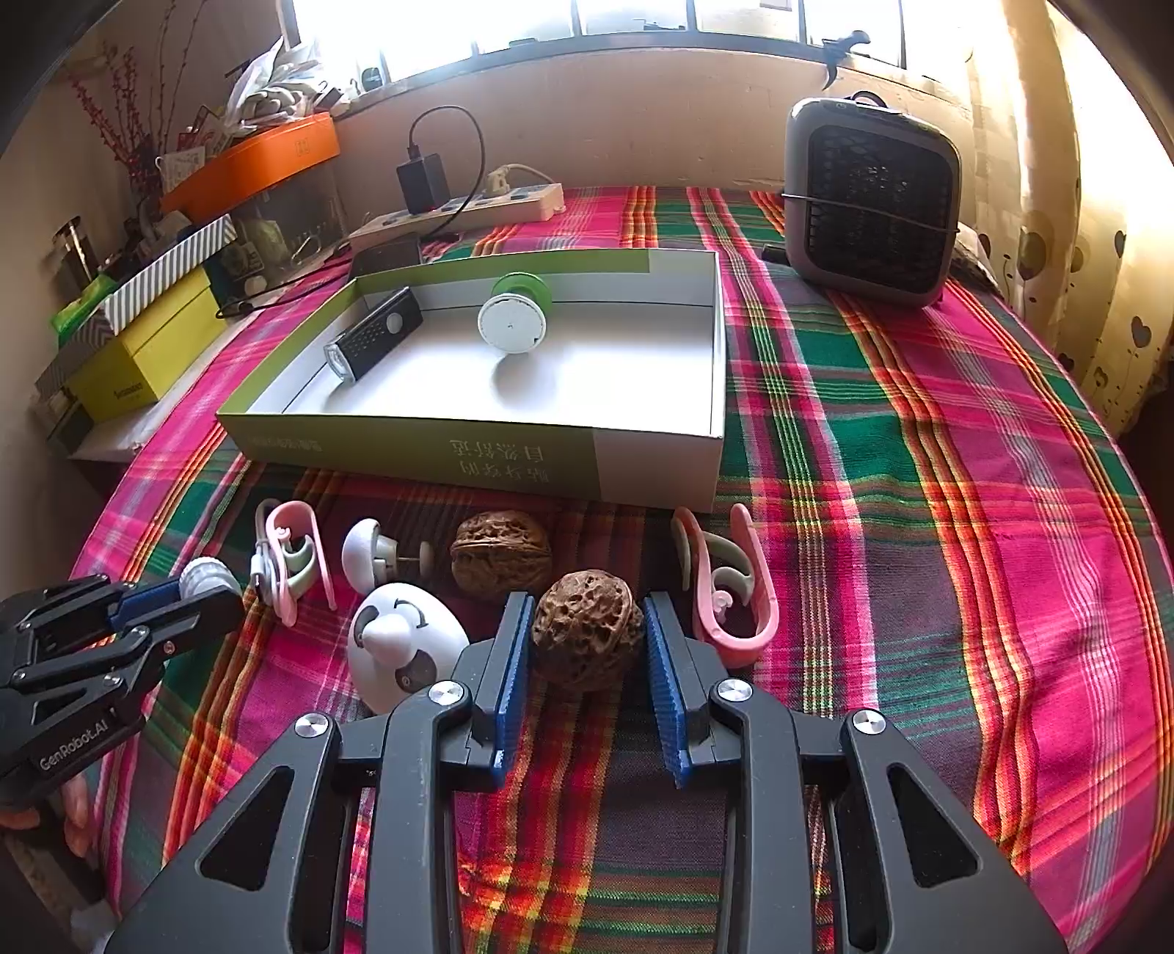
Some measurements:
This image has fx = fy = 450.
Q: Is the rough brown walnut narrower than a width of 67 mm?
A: Yes.
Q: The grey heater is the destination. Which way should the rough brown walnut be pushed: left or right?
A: right
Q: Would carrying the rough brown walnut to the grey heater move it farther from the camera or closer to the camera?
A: farther
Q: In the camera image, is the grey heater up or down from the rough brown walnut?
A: up
